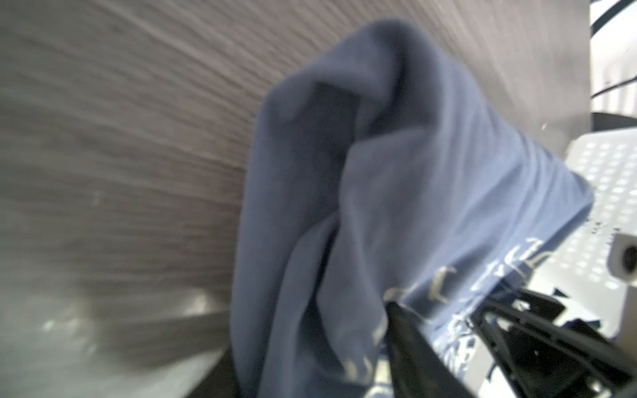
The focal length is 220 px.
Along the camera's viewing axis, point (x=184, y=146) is 61 mm out.
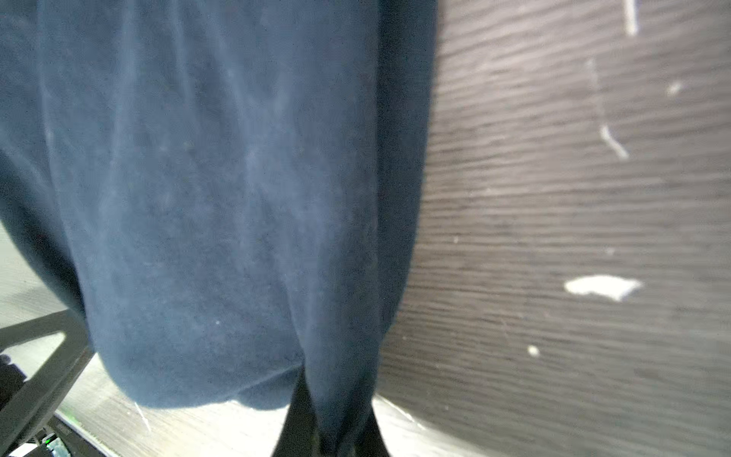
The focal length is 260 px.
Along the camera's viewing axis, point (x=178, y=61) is 64 mm out.
